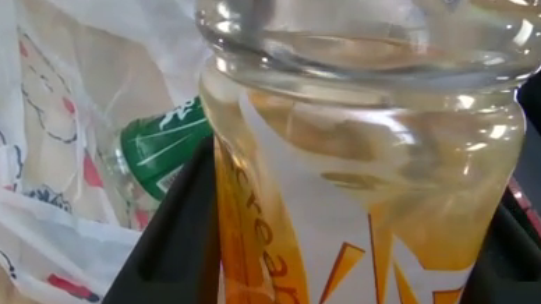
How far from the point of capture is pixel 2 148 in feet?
0.807

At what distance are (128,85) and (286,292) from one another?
1.281 ft

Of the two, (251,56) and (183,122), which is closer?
(251,56)

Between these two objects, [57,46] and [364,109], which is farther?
[57,46]

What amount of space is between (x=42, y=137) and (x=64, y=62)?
9.8 centimetres

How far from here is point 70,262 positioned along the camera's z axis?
9.07 inches

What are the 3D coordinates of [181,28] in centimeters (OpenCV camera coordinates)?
(-8.3, -11.6, 43.7)

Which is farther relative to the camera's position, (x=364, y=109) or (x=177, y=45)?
(x=177, y=45)

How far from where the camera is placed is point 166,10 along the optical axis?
417 mm

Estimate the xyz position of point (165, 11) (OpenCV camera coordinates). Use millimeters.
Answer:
(-94, -125, 417)

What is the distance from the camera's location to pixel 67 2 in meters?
0.354

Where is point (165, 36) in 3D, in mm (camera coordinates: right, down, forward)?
(-99, -109, 442)

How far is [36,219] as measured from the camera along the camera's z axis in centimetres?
22.9

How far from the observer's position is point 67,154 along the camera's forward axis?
1.004 feet

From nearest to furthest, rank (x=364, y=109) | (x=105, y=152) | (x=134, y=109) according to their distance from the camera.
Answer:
(x=364, y=109), (x=105, y=152), (x=134, y=109)

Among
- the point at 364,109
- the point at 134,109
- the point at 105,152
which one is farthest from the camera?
the point at 134,109

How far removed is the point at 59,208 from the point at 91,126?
116 millimetres

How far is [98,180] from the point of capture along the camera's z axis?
0.322 m

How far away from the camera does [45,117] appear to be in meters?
0.308

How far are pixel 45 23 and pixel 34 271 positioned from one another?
218mm

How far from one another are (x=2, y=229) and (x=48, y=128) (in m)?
0.115

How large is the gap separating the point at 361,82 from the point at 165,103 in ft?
1.351

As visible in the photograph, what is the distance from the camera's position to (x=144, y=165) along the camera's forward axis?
350 millimetres
